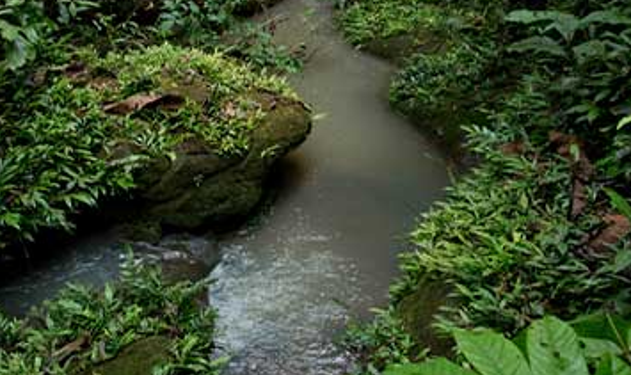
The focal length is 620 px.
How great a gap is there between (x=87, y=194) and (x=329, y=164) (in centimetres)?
194

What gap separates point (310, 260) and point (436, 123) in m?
1.81

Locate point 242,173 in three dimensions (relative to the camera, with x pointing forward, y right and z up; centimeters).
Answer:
(442, -54, 10)

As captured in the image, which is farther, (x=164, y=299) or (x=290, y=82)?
(x=290, y=82)

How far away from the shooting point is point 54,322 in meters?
3.21

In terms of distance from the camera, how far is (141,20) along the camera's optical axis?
6214 mm

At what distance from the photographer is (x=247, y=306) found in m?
3.69

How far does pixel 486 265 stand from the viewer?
322 cm

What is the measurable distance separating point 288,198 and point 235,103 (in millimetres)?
858

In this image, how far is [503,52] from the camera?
5208mm

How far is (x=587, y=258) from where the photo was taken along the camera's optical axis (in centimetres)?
314

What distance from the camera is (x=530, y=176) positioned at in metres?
3.83

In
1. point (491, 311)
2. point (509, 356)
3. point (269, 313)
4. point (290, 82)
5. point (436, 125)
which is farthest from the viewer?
point (290, 82)

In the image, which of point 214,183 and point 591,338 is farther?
point 214,183

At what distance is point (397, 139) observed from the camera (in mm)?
5200

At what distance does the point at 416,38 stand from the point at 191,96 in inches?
109

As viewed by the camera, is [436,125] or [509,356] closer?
[509,356]

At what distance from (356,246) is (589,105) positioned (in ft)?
5.22

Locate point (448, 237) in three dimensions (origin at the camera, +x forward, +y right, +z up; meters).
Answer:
(3.62, 0.72, -0.27)

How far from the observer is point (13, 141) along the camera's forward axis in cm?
395

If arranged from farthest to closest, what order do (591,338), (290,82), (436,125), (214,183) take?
(290,82)
(436,125)
(214,183)
(591,338)

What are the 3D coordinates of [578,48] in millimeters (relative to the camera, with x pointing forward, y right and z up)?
(3806, 1505, 818)

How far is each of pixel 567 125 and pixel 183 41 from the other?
3.81 meters
